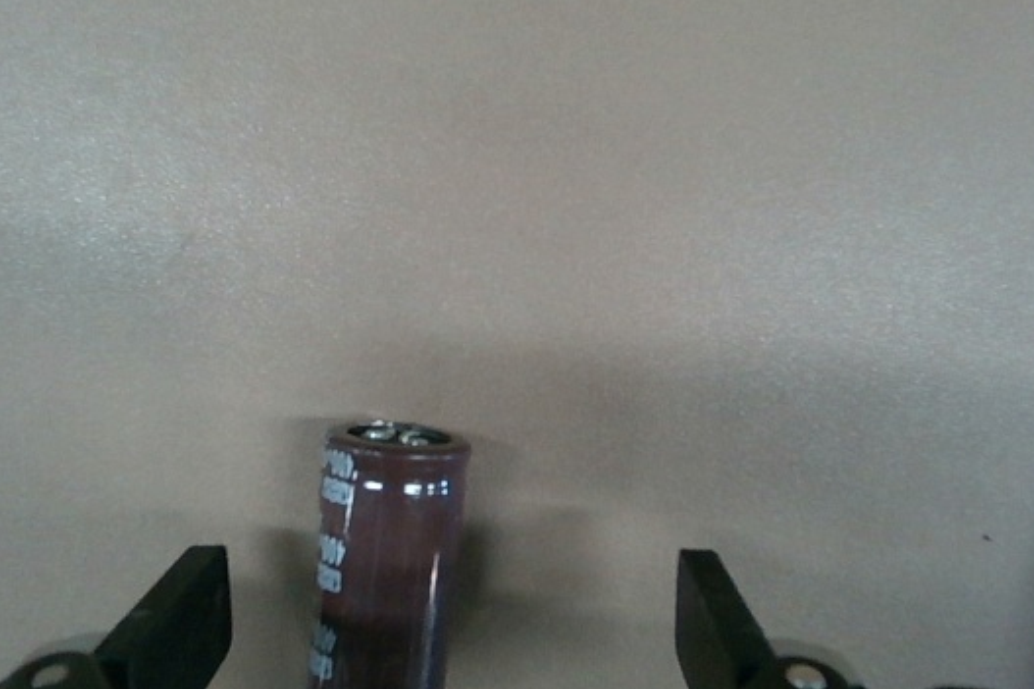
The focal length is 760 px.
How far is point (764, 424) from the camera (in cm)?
17.4
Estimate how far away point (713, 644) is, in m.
0.124
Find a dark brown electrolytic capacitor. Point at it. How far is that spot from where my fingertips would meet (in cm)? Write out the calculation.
Where the fingertips would meet: pixel (452, 590), depth ≈ 16.4 cm
Dark brown electrolytic capacitor: pixel (389, 589), depth ≈ 14.1 cm
Forward = object depth - fingertip depth = 14.1 - 16.4 = -2.3 cm
Right of the fingertips ≈ -1.0 cm
Down from the fingertips ≈ -0.9 cm
Straight-line distance = √(forward² + right² + down²) = √((-2.3)² + (-1.0)² + (-0.9)²) = 2.7 cm
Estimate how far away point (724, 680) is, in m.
0.118
